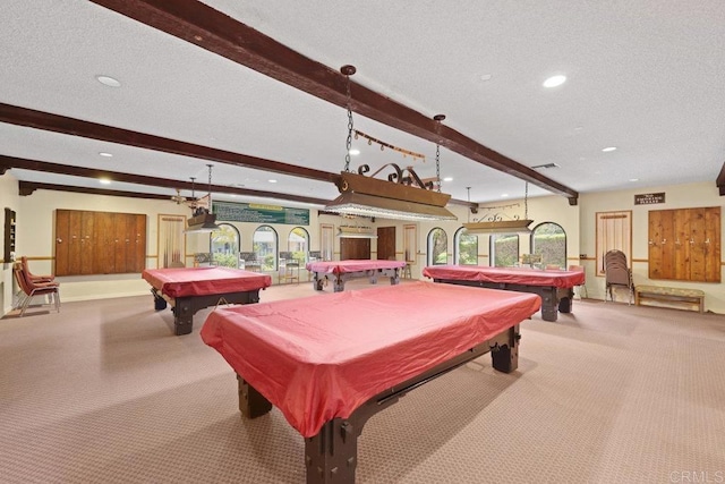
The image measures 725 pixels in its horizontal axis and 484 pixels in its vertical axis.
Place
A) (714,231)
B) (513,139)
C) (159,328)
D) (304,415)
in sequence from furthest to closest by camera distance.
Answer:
1. (714,231)
2. (159,328)
3. (513,139)
4. (304,415)

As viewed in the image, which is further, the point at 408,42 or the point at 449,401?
the point at 449,401

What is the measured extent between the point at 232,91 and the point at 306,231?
8.69m

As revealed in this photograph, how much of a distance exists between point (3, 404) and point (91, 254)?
6.26 meters

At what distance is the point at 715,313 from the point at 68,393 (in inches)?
409

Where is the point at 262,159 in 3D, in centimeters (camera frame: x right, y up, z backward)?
(-163, 134, -507)

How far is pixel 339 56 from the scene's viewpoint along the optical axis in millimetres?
2207

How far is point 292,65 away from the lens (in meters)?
2.16

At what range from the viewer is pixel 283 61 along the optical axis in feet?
6.93

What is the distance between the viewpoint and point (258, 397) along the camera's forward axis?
2547 mm

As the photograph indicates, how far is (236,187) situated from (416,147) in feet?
16.6

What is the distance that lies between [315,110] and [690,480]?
389 cm

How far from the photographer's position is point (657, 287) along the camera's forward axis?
6828mm

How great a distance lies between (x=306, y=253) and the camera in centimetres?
1145

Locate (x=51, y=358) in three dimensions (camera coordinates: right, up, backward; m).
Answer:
(-3.68, -1.38, -3.70)

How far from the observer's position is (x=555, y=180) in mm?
6523

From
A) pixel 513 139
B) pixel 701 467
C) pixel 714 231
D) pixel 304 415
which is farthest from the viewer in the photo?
pixel 714 231

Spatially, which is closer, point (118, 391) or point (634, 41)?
point (634, 41)

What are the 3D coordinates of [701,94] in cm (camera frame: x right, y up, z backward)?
(294, 128, -271)

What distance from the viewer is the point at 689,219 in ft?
21.9

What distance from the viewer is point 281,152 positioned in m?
4.71

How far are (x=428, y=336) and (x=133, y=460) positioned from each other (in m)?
2.07

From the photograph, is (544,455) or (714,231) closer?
(544,455)
